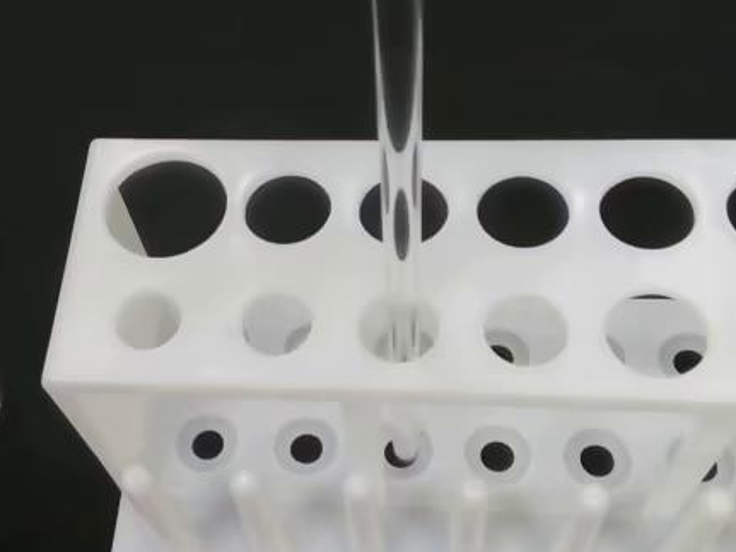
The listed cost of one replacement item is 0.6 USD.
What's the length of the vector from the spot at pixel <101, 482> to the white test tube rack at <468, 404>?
roughly 13.7 cm
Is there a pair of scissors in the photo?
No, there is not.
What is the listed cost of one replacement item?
0.6 USD.
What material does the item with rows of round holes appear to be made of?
White plastic.
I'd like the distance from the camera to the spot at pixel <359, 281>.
roughly 24.7 cm
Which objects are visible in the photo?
A white test tube rack and a clear tube are visible against a dark background.
